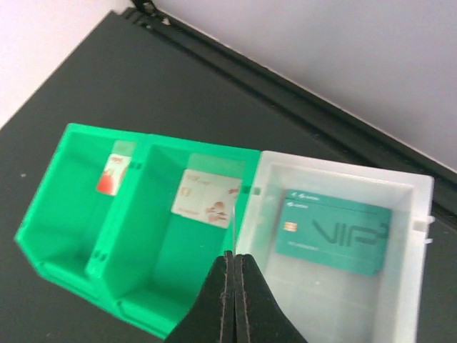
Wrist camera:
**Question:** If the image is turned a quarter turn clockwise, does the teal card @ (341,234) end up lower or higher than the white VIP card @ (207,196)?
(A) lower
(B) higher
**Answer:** (A)

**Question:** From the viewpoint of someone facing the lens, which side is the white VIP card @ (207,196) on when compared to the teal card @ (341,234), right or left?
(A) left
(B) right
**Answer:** (B)

